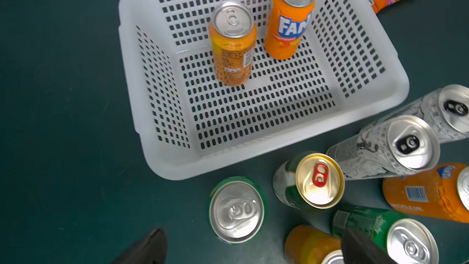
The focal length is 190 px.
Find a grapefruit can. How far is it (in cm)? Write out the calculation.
Position in the image: (232, 25)
Endpoints: (211, 43), (255, 43)
Span in pixels = 255 - 211 = 44 px
Physical span ≈ 5.7 cm
Depth = focal length * physical span / span in pixels = 190 * 5.7 / 44 = 24.6 cm
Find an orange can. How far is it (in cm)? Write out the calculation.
Position in the image: (455, 192)
Endpoints: (439, 218), (448, 163)
Span in pixels = sqrt((448 - 439)^2 + (218 - 163)^2) = 56 px
Physical span ≈ 6.5 cm
Depth = focal length * physical span / span in pixels = 190 * 6.5 / 56 = 22.1 cm
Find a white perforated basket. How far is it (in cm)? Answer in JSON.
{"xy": [206, 125], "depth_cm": 31.9}
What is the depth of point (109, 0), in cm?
37.7
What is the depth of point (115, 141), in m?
0.307
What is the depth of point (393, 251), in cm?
19.1
